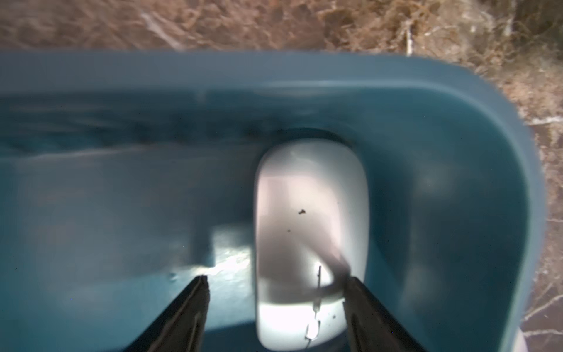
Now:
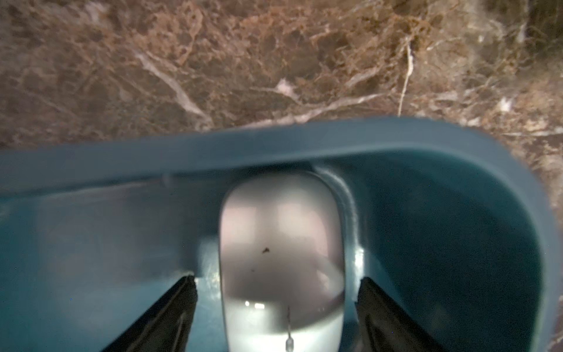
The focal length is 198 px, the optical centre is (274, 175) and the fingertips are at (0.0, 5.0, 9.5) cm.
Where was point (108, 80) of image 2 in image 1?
[111, 38]
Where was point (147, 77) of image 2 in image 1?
[152, 39]
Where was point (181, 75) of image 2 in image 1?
[187, 40]
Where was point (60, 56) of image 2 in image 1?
[59, 8]
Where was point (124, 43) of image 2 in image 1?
[130, 1]
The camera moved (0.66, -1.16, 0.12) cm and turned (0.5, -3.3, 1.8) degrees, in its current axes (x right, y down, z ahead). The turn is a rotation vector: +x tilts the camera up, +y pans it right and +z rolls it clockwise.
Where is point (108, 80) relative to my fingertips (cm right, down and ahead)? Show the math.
Match in image 1: (111, 38)
Lens distortion: small, but non-square pixels can throw off triangulation
Estimated depth ≈ 8.2 cm
Right of the camera ≈ -6.9 cm
Down from the camera ≈ -3.7 cm
From the fingertips = (right, down, depth) − fingertips = (-6.9, -3.7, 8.2) − (0.0, 5.0, 9.5) = (-6.9, -8.7, -1.3) cm
Would closing now pinch that exact spot? no
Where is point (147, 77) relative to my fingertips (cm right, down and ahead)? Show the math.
Match in image 1: (152, 39)
Lens distortion: small
Without the rotation = (152, 39) rotated by (-0.5, 3.3, -1.8) degrees = (164, 50)
Disparity in y = 50 − 77 = -27 px
Pixels from centre = 50 − 175 = -125 px
Depth = (focal length × move down − pixels from centre × move ahead) / disparity = (198 × (-1.16) − (-125) × 0.12) / (-27) = (-229.68 − (-15)) / (-27) = -214.68 / (-27) = 8.0 cm
Right of the camera ≈ -5.1 cm
Down from the camera ≈ -3.7 cm
From the fingertips = (right, down, depth) − fingertips = (-5.1, -3.7, 8.0) − (0.0, 5.0, 9.5) = (-5.1, -8.7, -1.5) cm
Would closing now pinch that exact spot? no
